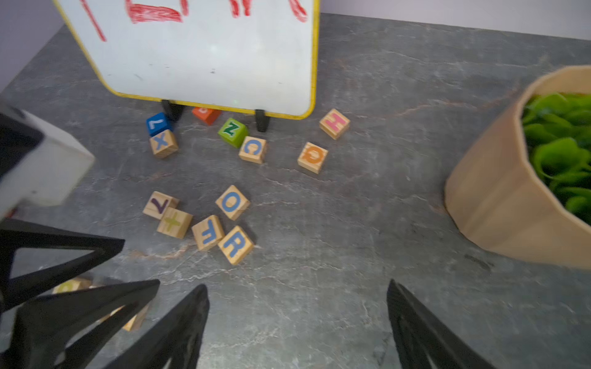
Prompt: Is the gripper going to be short of the blue-lettered cube seen at (208, 231) even after moving 60 mm in the direction it points?
(1) Yes
(2) No
Response: 1

Prompt: Which way and how far, horizontally and vertically, to line the fingers up with the whiteboard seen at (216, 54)?
(1) 101 mm left, 103 mm up
(2) 101 mm left, 103 mm down
(3) 101 mm right, 103 mm up
(4) 101 mm right, 103 mm down
Response: 1

Prompt: How far forward is the whiteboard, measured from the fingertips along where the gripper points?
(1) 157 mm
(2) 229 mm
(3) 333 mm
(4) 484 mm
Response: 2

Prompt: Robot, is the block seen at (232, 203) under 100 mm from your finger tips?
(1) No
(2) Yes
Response: 1

Prompt: Work out how far left or right the leafy plant pot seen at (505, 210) is from the claw.
(1) 159 mm right
(2) 159 mm left
Response: 1

